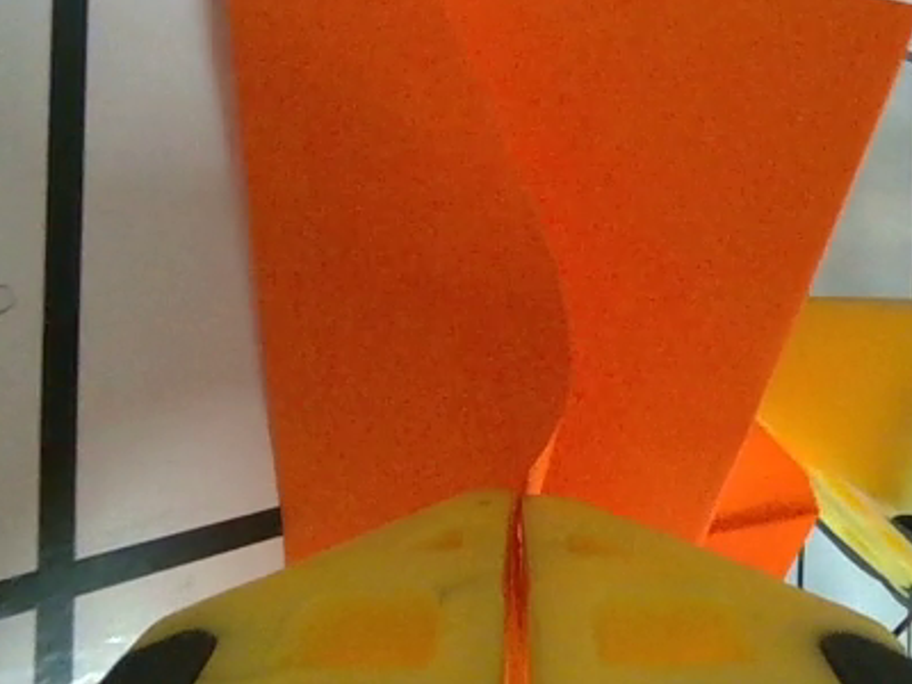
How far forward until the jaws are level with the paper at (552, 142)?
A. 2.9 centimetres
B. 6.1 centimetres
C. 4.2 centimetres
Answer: A.
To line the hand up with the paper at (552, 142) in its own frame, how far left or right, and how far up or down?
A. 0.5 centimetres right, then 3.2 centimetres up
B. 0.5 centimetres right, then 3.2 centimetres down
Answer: A.
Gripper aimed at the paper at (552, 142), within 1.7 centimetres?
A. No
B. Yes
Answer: A.
